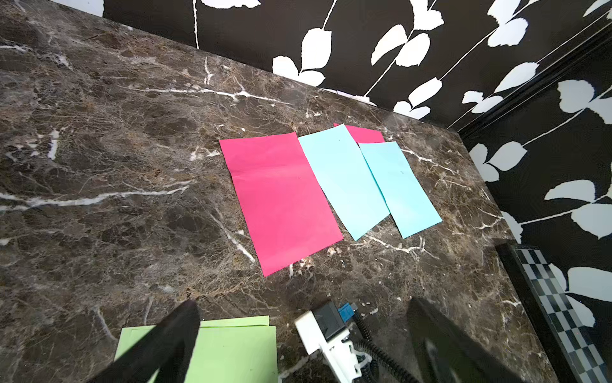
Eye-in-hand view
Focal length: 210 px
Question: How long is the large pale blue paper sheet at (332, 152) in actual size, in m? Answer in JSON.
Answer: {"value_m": 0.212}

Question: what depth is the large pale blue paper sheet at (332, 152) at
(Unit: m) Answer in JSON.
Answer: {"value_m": 0.447}

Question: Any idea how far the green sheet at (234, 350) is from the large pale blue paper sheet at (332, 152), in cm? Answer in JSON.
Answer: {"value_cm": 34.5}

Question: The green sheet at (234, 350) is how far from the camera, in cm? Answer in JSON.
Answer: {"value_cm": 23.5}

